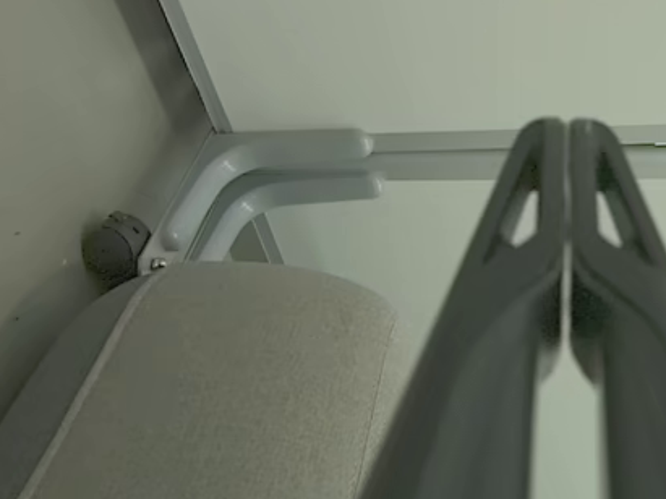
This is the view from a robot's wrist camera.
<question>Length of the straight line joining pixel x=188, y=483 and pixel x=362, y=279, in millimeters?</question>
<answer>About 518 millimeters</answer>
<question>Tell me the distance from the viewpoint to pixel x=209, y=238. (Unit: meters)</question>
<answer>About 0.947 meters</answer>
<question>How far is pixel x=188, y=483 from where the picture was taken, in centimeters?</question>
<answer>About 59.9 centimeters</answer>
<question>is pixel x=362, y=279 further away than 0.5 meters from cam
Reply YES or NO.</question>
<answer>YES</answer>
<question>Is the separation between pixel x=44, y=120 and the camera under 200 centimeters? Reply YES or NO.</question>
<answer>YES</answer>
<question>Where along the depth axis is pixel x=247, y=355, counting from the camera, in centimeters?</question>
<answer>About 66.6 centimeters</answer>
